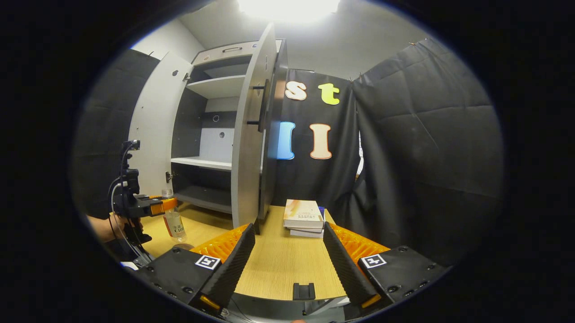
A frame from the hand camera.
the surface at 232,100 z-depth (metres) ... 0.717
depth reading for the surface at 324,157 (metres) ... 1.012
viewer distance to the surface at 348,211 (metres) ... 0.975
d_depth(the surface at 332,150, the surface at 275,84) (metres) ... 0.572
